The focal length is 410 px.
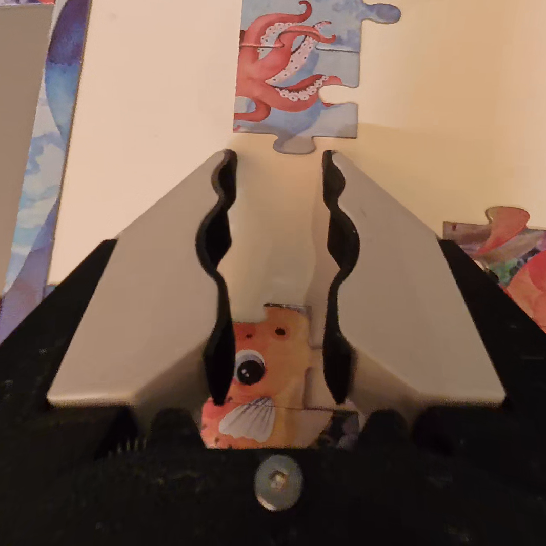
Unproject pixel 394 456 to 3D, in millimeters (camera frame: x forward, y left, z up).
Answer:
(58, -16, -22)

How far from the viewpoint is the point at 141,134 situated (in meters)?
0.149

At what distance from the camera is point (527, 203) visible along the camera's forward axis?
14.7 cm

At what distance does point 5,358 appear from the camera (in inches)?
2.91

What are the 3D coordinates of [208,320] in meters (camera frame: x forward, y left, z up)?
(0.079, 0.012, -0.007)

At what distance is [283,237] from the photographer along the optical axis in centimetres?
15.0

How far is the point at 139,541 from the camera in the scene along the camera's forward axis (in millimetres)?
52

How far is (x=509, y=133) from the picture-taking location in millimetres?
146

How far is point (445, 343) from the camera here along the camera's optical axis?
7.4 cm

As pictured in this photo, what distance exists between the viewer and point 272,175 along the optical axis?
149 millimetres

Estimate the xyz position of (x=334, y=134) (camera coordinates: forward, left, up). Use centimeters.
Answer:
(14.8, -2.3, 5.4)

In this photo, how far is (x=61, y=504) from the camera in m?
0.055
